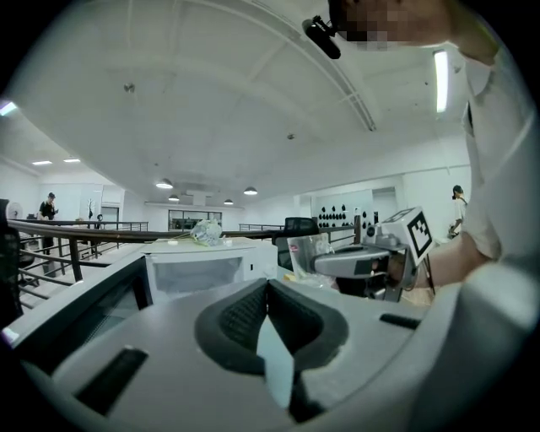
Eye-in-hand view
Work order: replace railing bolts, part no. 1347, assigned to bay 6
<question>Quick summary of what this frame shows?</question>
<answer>A fisheye view past dark gripper jaws into a large white room with metal railings, a white box-like object, a person close by on the right holding a device with a black-and-white marker, and a few people in the background.</answer>
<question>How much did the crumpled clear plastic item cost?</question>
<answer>The photo doesn't show what it cost.</answer>
<question>how far away is the spot at pixel (375, 215) from the camera in this shot
Round it. Reply in plain English.</question>
<answer>3.9 meters.</answer>
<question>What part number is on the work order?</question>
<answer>The part number is 1347.</answer>
<question>What is the depth value of the spot at pixel (213, 131)? Round it. Reply in plain English.</question>
<answer>Close to 2.9 meters.</answer>
<question>Please report the distance between the lens and the point at (211, 270). Round it. Reply in plain English.</question>
<answer>0.6 meters.</answer>
